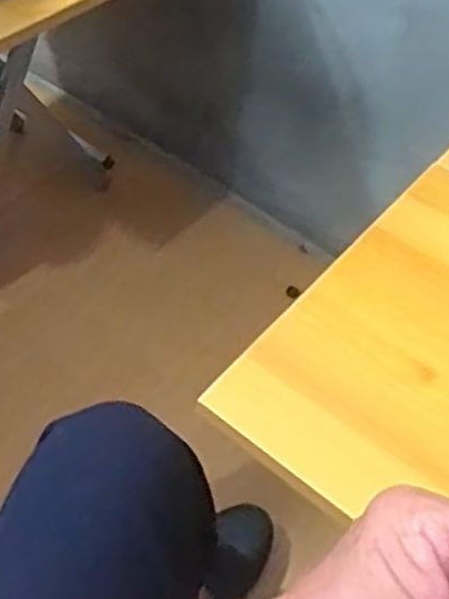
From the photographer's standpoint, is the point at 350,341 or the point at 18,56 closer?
the point at 350,341

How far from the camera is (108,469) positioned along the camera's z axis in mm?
503

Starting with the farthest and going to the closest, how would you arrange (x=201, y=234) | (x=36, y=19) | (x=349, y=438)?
1. (x=201, y=234)
2. (x=36, y=19)
3. (x=349, y=438)

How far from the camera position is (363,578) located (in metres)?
0.237

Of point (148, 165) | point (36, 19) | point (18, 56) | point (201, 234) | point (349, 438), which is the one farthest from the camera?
point (148, 165)

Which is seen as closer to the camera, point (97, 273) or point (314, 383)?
point (314, 383)

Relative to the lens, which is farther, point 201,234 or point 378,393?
point 201,234

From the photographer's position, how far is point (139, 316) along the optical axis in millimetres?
1095

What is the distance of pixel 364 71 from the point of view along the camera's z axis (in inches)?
37.43

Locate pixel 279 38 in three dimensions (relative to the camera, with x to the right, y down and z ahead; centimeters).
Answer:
(7.4, -34.7, 101.3)

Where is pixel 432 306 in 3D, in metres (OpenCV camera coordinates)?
(0.136, 0.003, 0.521)

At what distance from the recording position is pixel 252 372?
475 millimetres

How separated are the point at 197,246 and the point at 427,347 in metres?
0.699

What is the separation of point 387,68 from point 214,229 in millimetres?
401

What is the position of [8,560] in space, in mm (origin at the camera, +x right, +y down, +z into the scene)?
(-123, 146, 460)

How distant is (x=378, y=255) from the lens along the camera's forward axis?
54.4 centimetres

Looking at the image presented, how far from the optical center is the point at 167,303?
109.8cm

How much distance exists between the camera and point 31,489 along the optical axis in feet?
1.568

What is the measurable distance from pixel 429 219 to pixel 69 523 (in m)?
0.321

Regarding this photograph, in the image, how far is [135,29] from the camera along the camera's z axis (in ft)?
3.964

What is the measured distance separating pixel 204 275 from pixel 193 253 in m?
0.051

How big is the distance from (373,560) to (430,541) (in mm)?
17

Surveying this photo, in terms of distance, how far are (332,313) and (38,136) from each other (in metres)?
0.967
